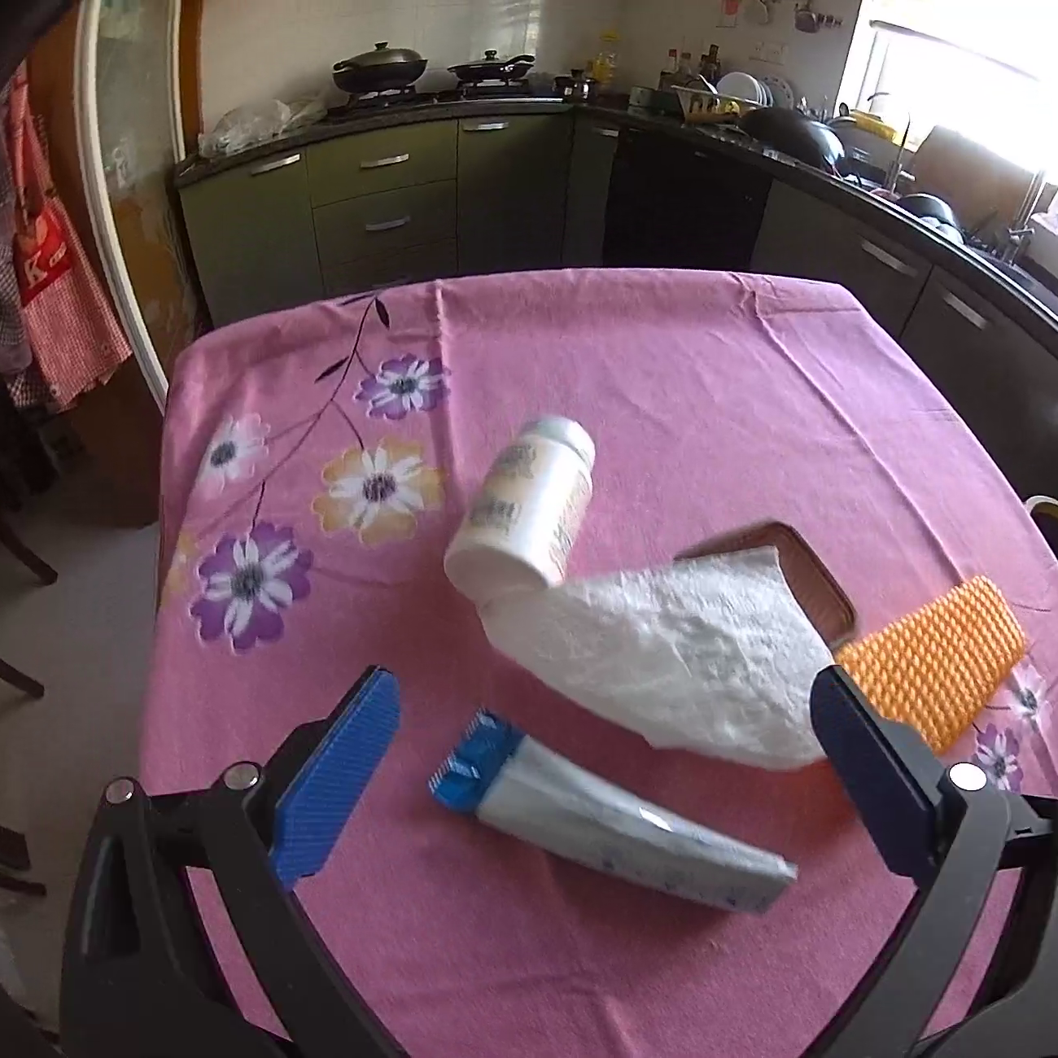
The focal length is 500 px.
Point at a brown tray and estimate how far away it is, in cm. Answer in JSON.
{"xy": [813, 585], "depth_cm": 20.6}
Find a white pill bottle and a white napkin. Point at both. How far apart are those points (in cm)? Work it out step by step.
White pill bottle: pixel (515, 538), depth ≈ 17.7 cm
White napkin: pixel (705, 655), depth ≈ 17.4 cm
Offset in the image plane ≈ 8.0 cm
Depth offset = 17.7 − 17.4 = 0.3 cm
Total distance = √(offset in the image plane² + depth offset²) = √(8.0² + 0.3²) = 8.0 cm
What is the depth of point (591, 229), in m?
1.423
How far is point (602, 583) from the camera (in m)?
0.185
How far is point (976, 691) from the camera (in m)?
0.178
